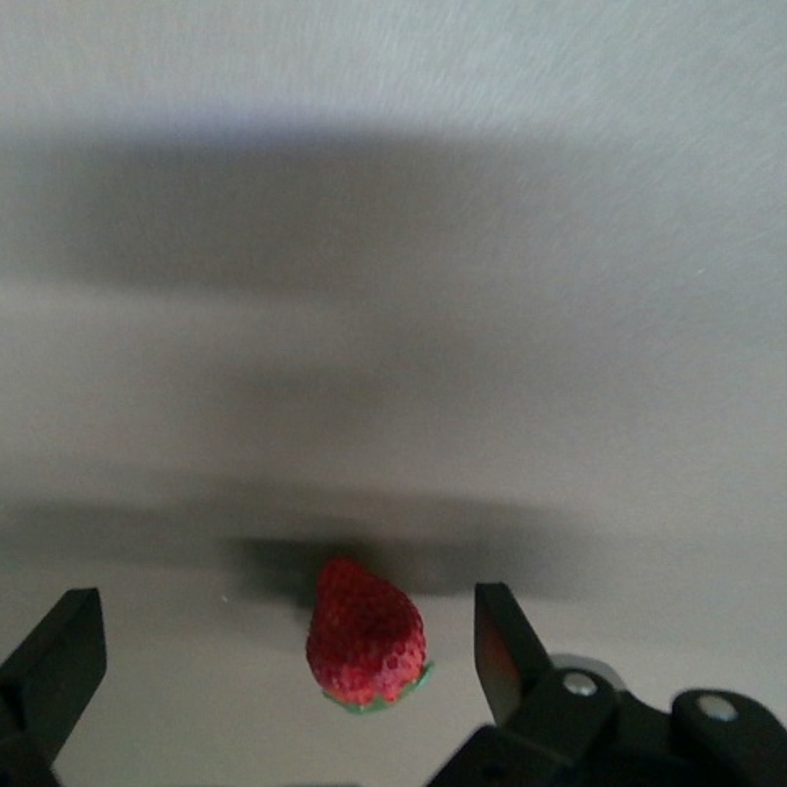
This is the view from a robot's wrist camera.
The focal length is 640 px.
Estimate how far the strawberry at x=368, y=630 sits to the left or right of the gripper tips.

right by 19 millimeters

